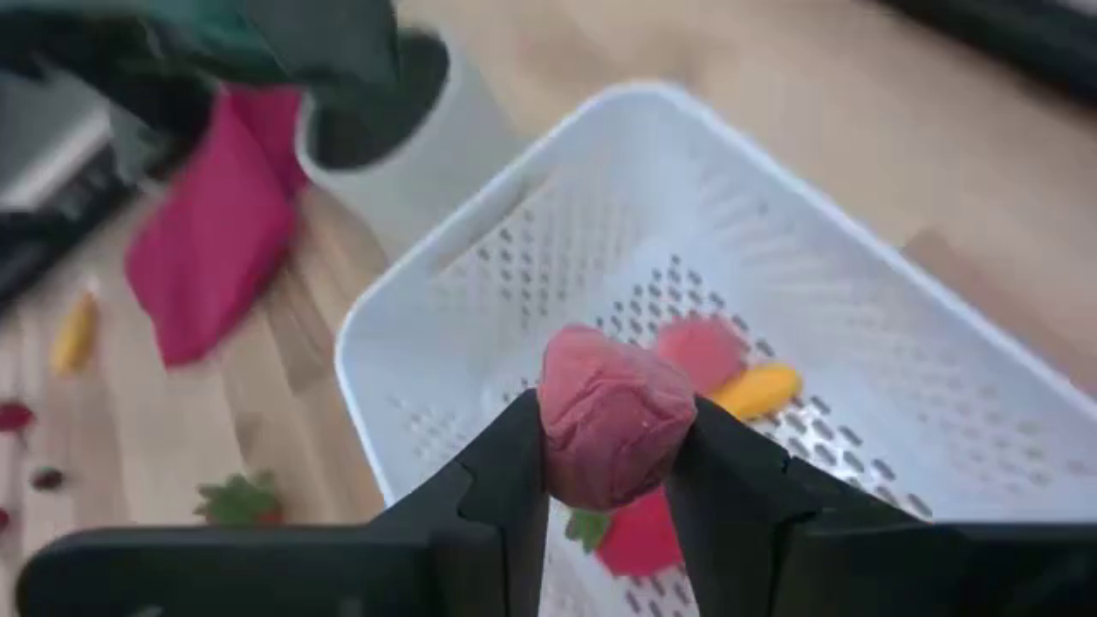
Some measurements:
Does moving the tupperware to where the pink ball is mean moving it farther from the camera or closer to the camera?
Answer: closer
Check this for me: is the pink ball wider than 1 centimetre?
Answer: yes
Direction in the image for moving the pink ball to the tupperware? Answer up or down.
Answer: up
